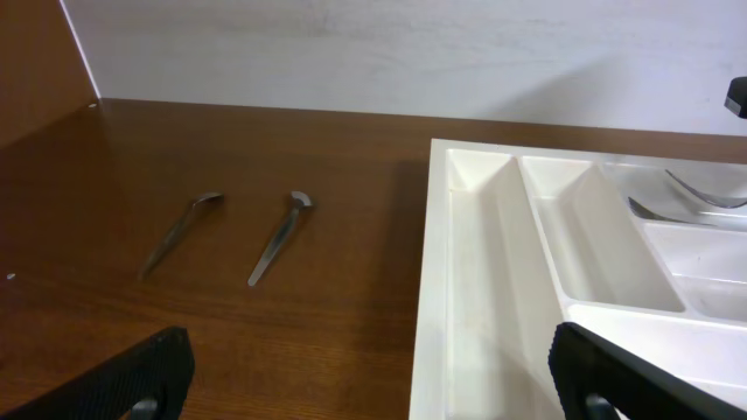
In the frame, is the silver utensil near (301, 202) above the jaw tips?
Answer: yes
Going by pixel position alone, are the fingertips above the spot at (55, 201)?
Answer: no
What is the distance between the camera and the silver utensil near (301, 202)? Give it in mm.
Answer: 412mm
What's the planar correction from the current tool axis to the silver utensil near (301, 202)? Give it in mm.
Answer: 80mm to the left and 101mm down
